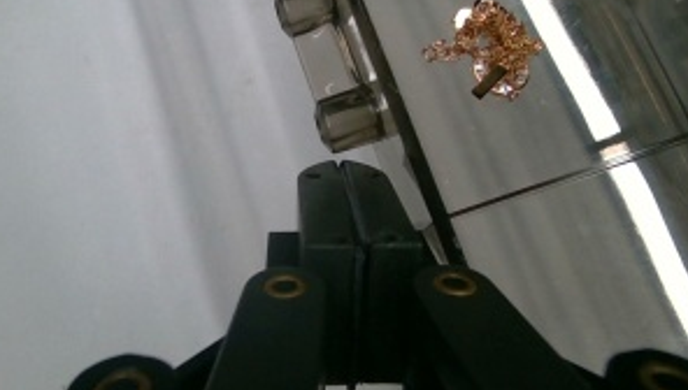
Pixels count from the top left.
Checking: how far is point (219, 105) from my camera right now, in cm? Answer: ~16.8 cm
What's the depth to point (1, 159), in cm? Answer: ~15.4 cm
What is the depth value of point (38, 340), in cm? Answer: ~14.7 cm
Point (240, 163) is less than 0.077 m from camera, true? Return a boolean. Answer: false
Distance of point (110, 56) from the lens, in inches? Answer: ~6.5 in
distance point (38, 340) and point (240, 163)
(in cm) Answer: ~8.2 cm
